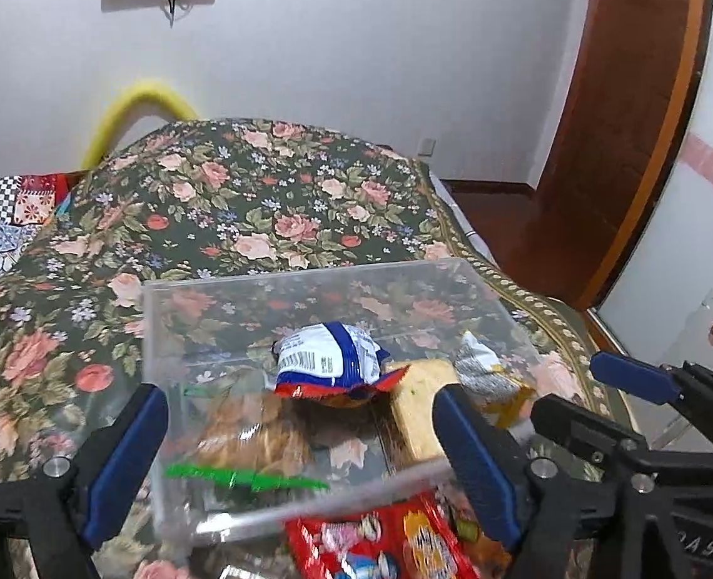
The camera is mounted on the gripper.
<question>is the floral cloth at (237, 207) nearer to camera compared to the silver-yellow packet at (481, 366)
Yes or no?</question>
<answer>No.</answer>
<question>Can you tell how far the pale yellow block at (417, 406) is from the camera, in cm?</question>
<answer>Around 24.3cm.</answer>
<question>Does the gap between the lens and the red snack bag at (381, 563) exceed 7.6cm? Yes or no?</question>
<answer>Yes.</answer>
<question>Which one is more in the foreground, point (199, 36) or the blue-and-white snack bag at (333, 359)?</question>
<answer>The blue-and-white snack bag at (333, 359).</answer>
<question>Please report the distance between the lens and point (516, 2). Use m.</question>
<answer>Around 1.384m.</answer>
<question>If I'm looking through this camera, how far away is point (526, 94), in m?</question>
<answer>Around 1.782m.</answer>
